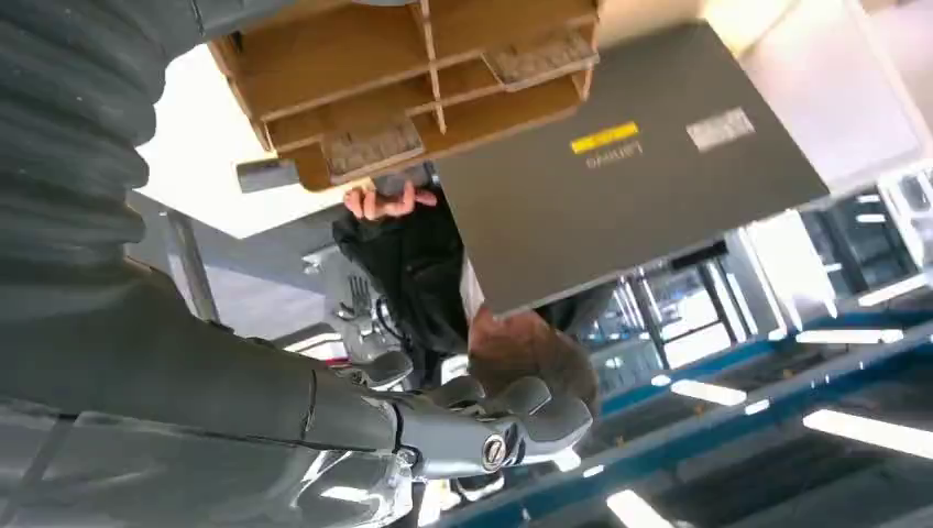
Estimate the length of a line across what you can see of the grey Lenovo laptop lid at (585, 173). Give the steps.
Real size ≈ 35.0 cm
Edge pixels: (458, 224), (765, 103)
Size in pixels = √((765 − 458)² + (224 − 103)²) = 330 px
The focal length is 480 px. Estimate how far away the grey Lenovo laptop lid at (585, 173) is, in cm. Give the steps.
Distance from the camera = focal length × real size / size in pixels = 480 × 35.0 / 330 = 50.9 cm
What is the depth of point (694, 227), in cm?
45.7
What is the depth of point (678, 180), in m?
0.475
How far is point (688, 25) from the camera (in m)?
0.541
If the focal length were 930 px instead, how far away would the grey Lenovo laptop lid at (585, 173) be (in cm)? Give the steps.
Distance from the camera = focal length × real size / size in pixels = 930 × 35.0 / 330 = 98.6 cm
